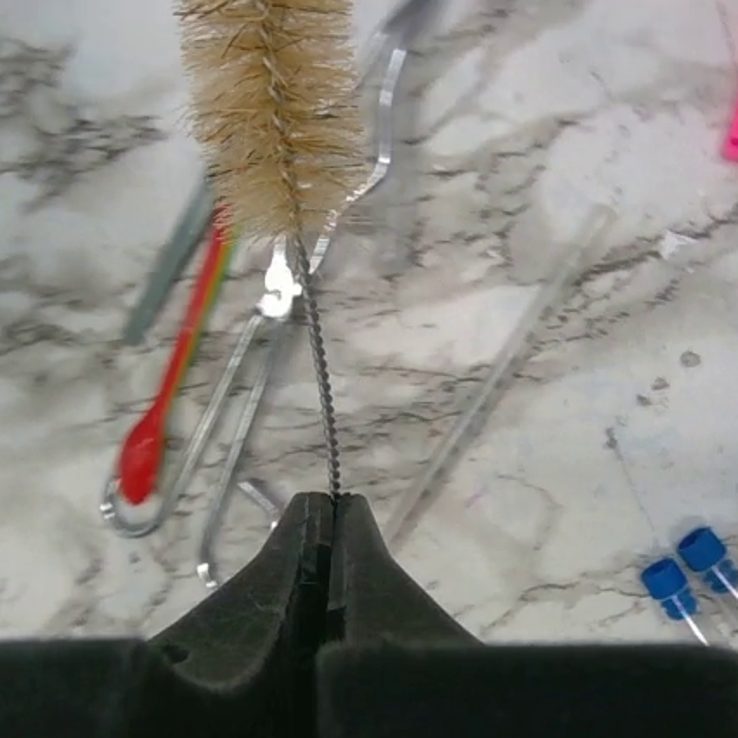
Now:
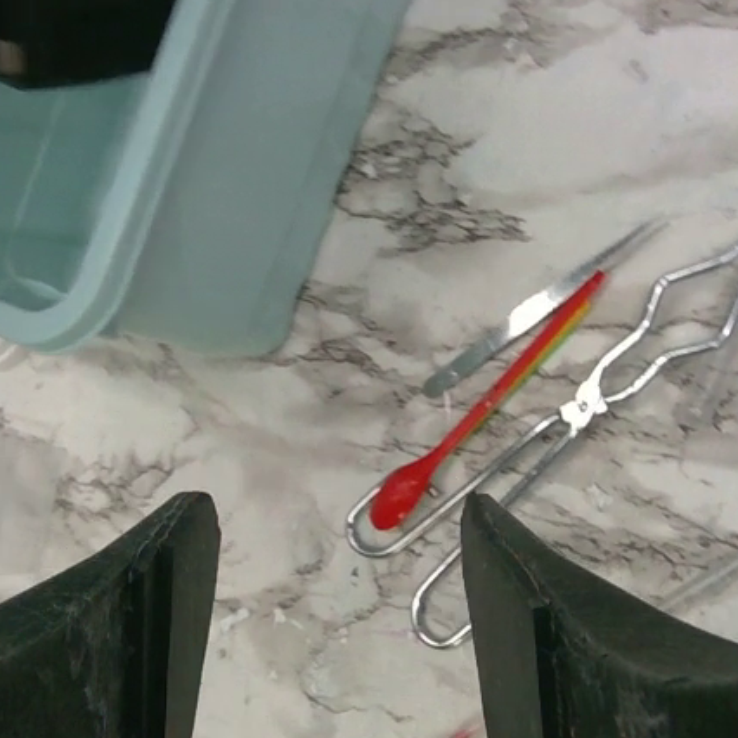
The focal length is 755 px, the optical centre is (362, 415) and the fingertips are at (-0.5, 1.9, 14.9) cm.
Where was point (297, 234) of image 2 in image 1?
out of view
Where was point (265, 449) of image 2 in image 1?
out of view
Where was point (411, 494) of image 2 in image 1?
[151, 454]
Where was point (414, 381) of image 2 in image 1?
[113, 335]
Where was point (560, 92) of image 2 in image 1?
out of view
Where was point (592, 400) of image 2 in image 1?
[284, 284]
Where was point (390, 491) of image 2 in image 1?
[130, 459]
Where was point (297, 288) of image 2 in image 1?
out of view
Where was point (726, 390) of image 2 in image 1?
[412, 222]
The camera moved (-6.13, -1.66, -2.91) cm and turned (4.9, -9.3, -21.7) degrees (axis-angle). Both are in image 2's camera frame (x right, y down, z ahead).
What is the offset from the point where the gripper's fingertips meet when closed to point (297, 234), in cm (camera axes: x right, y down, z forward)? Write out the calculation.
Same point in image 1: out of view, so can't triangulate
Estimated depth ≈ 35.0 cm
Right of the camera = (x − centre x) × depth ÷ focal length = (297 − 362) × 35.0 ÷ 755 = -3.0 cm
Down from the camera = (y − centre y) × depth ÷ focal length = (234 − 415) × 35.0 ÷ 755 = -8.4 cm
Offset = (right, down, depth) − fingertips = (-3.0, -8.4, 35.0) − (-0.5, 1.9, 14.9) = (-2.5, -10.3, 20.1) cm
Would closing now pinch that exact spot? no
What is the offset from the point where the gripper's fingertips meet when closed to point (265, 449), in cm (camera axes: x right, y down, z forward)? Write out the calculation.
Same point in image 1: out of view, so can't triangulate
Estimated depth ≈ 37.8 cm
Right of the camera = (x − centre x) × depth ÷ focal length = (265 − 362) × 37.8 ÷ 755 = -4.9 cm
Down from the camera = (y − centre y) × depth ÷ focal length = (449 − 415) × 37.8 ÷ 755 = 1.7 cm
Offset = (right, down, depth) − fingertips = (-4.9, 1.7, 37.8) − (-0.5, 1.9, 14.9) = (-4.4, -0.2, 22.9) cm
Would closing now pinch that exact spot? no
